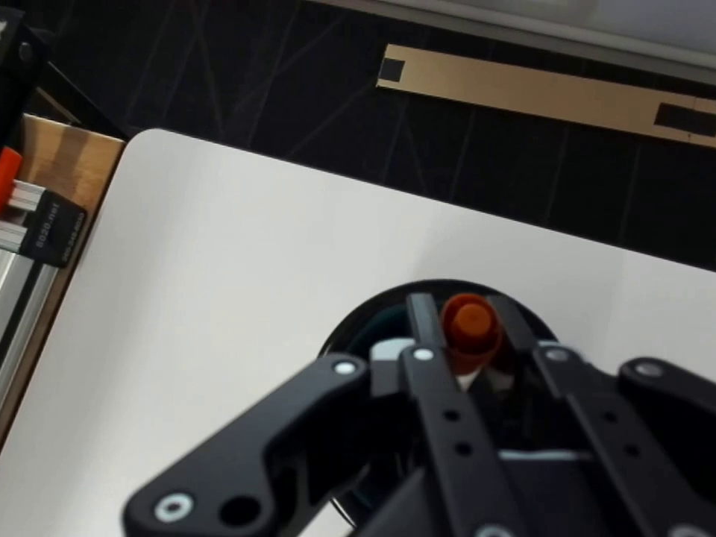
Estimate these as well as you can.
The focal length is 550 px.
[request] Quick one: depth of pixel column 714, row 235? Use millimetres.
[reply] Around 1082 millimeters.
[request] Distance, pixel column 211, row 74 to the cap at pixel column 471, row 324? Use millimetres.
[reply] Estimated: 1228 millimeters.
[request] Please report how much more distance separates the camera from pixel column 514, row 23 than from pixel column 297, row 462. Use millimetres.
[reply] About 1088 millimeters.
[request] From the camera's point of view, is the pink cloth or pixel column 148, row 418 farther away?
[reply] I can't find the pink cloth in this picture.
